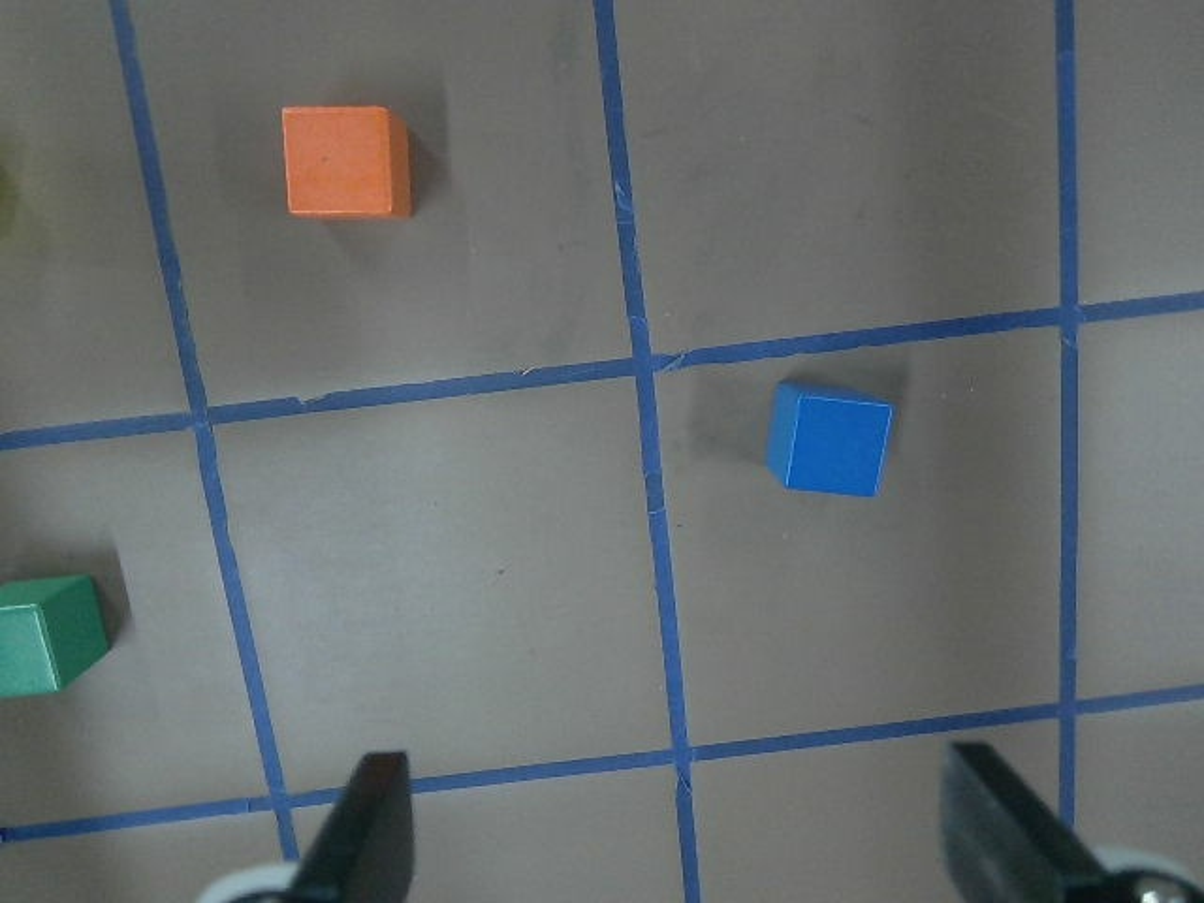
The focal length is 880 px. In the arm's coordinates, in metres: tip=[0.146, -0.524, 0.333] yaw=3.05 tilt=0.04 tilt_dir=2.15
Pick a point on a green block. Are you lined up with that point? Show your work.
Green block: at (51, 629)
Spot straight below the gripper: (614, 469)
Offset right in the picture ≈ -0.301 m
Offset up in the picture ≈ -0.072 m
Picture right, in the arm's axes = (cos(yaw), sin(yaw)) = (cos(3.05), sin(3.05)) = (-0.996, 0.091)
Picture up, in the arm's axes = (-sin(yaw), cos(yaw)) = (-0.091, -0.996)
Move = offset right × picture right + offset up × picture up = -0.301 × (-0.996, 0.091) + (-0.072) × (-0.091, -0.996) = (0.306, 0.044) m
Target = tip + move = (0.146, -0.524) + (0.306, 0.044) = (0.452, -0.480) m
Length of the move = √(0.306² + 0.044²) = 0.309 m
Lined up (within 0.02 m)? 0.309 ≥ 0.02, so no
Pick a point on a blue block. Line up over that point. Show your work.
Blue block: at (830, 433)
Spot straight below the gripper: (614, 469)
Offset right in the picture ≈ 0.110 m
Offset up in the picture ≈ 0.024 m
Picture right, in the arm's axes = (cos(yaw), sin(yaw)) = (cos(3.05), sin(3.05)) = (-0.996, 0.091)
Picture up, in the arm's axes = (-sin(yaw), cos(yaw)) = (-0.091, -0.996)
Move = offset right × picture right + offset up × picture up = 0.110 × (-0.996, 0.091) + 0.024 × (-0.091, -0.996) = (-0.112, -0.014) m
Target = tip + move = (0.146, -0.524) + (-0.112, -0.014) = (0.034, -0.538) m
Length of the move = √((-0.112)² + (-0.014)²) = 0.113 m
Lined up already (within 0.02 m)? 0.113 ≥ 0.02, so no
